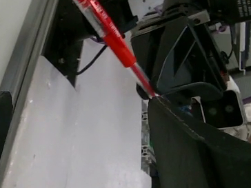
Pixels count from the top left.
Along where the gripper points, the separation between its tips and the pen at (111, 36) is 0.052 metres.
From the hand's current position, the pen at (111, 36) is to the right.
